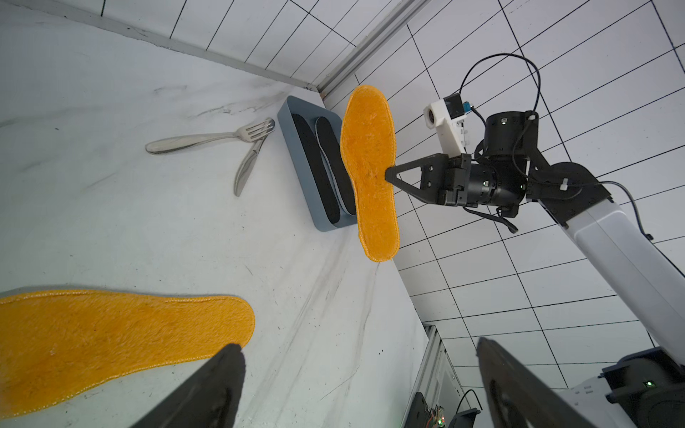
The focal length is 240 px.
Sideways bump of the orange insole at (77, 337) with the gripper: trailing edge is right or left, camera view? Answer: Right.
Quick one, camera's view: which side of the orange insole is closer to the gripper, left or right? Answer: Right.
